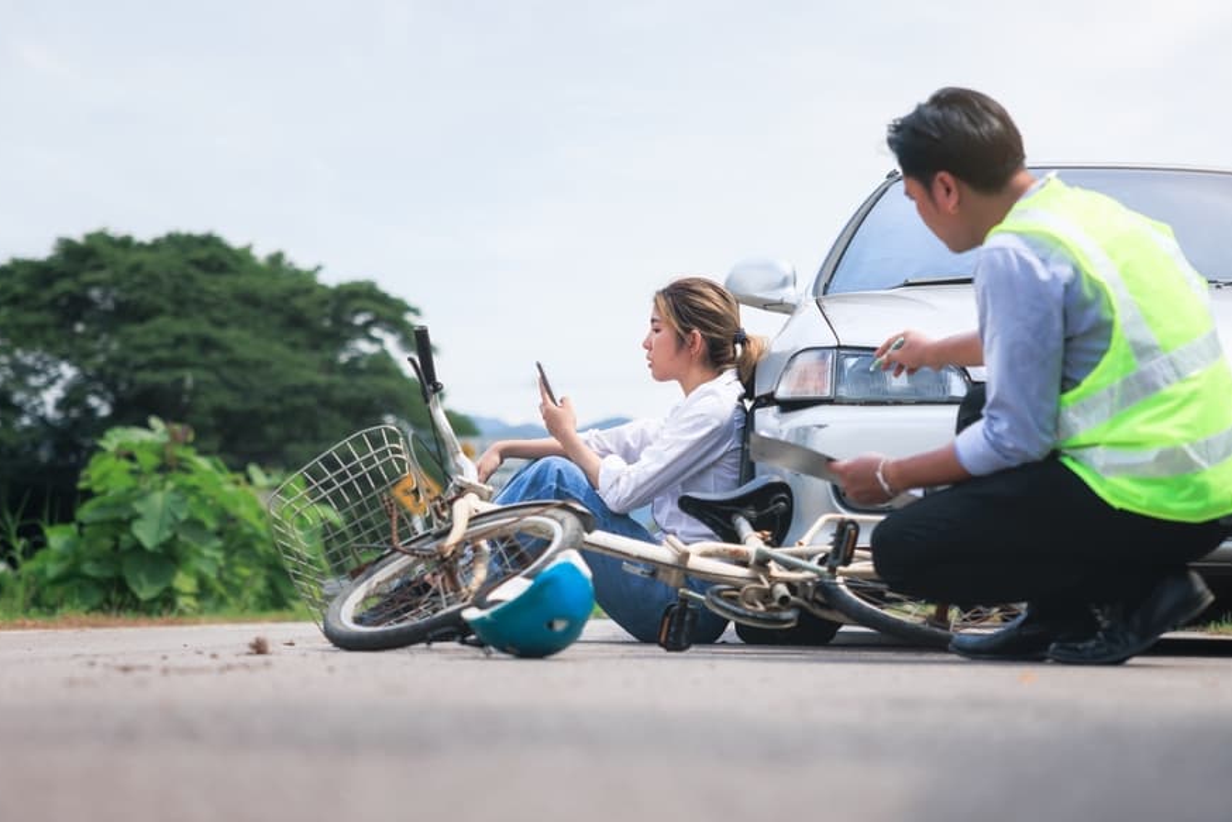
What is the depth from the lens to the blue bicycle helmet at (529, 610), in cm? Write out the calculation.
Edge pixels: (474, 637), (592, 574)
Real span across the view: about 34.4 cm
Span in the image = sqrt((592 - 474)^2 + (637 - 574)^2) = 134 px
Focal length: about 1620 px
Depth = focal length * real span / span in the image = 1620 * 34.4 / 134 = 415.9 cm
